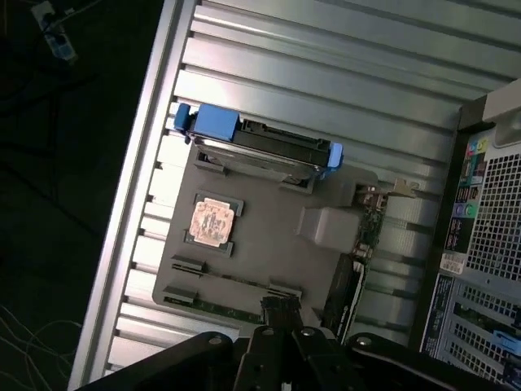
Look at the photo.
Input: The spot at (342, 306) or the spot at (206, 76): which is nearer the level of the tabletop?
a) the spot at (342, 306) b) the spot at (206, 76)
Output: b
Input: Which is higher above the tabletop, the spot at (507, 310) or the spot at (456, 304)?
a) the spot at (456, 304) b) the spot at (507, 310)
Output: b
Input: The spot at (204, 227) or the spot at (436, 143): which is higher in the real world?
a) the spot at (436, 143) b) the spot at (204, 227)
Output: b
